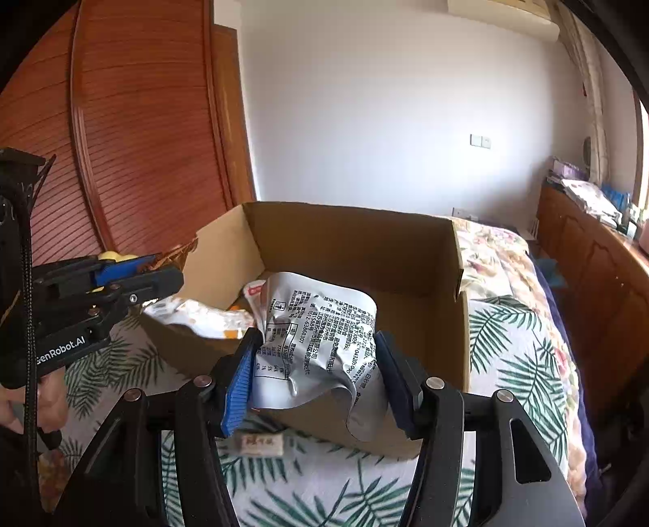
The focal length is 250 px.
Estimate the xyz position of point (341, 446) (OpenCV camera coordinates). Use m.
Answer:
(0.021, 0.157, 0.180)

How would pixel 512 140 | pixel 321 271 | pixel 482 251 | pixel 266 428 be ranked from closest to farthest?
pixel 266 428 → pixel 321 271 → pixel 482 251 → pixel 512 140

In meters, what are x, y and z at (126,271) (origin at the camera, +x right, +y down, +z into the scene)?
(-0.132, 0.002, 0.136)

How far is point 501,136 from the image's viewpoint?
1237mm

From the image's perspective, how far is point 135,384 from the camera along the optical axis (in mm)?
230

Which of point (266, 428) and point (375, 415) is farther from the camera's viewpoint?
point (266, 428)

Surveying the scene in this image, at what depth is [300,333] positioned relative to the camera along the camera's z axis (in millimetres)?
93

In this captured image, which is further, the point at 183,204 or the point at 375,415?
the point at 183,204

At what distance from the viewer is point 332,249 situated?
0.343 metres

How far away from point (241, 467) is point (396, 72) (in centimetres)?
202.2

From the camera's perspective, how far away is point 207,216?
43.16 inches

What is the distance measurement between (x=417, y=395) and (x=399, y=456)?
149 millimetres

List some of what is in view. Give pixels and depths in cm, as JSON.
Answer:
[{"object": "crinkly silver snack bag", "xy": [321, 345], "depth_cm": 9.1}, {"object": "leafy bedspread", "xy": [519, 357], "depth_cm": 21.7}]

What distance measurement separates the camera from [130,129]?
605 millimetres

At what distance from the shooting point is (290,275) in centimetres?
11.5

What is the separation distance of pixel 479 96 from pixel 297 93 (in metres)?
1.384

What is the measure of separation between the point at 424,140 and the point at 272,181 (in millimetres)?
1361

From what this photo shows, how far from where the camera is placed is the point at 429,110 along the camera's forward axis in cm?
137.1
